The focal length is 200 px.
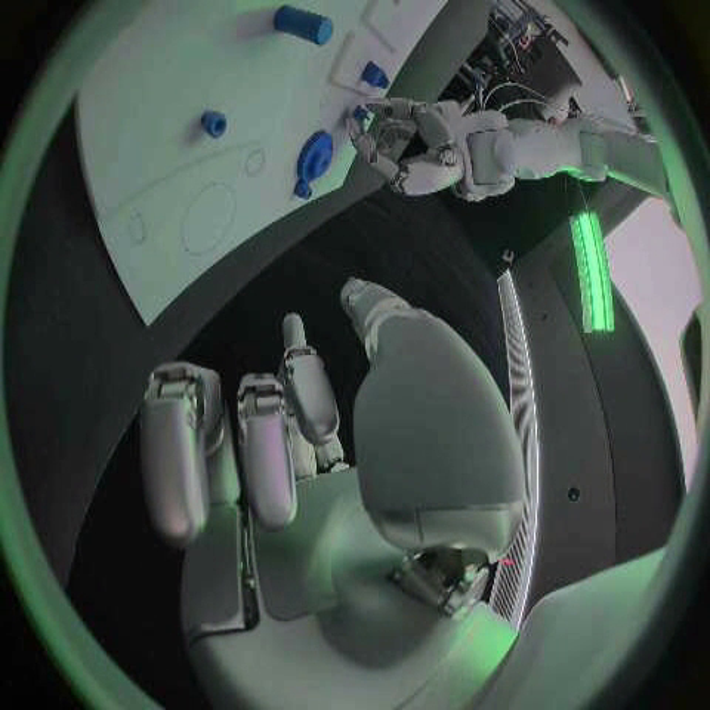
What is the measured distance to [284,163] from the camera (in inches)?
7.03

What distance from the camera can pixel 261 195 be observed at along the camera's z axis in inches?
7.28

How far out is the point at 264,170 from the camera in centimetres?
16.0

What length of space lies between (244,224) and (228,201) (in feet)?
0.148

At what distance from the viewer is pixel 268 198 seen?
0.200 metres

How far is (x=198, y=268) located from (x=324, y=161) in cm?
18.9

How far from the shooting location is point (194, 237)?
137 mm

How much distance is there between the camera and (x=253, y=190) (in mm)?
168

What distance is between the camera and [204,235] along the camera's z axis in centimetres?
14.8

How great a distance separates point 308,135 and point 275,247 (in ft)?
0.577

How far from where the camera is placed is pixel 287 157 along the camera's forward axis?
0.575 ft

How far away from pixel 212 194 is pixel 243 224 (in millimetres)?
66

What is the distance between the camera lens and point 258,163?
0.147 meters

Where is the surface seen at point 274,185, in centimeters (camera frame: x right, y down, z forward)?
(-8.9, -15.9, 19.2)

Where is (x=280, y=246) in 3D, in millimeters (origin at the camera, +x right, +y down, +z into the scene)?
(-127, -158, 330)

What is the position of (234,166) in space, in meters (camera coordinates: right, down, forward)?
(-0.100, -0.132, 0.126)
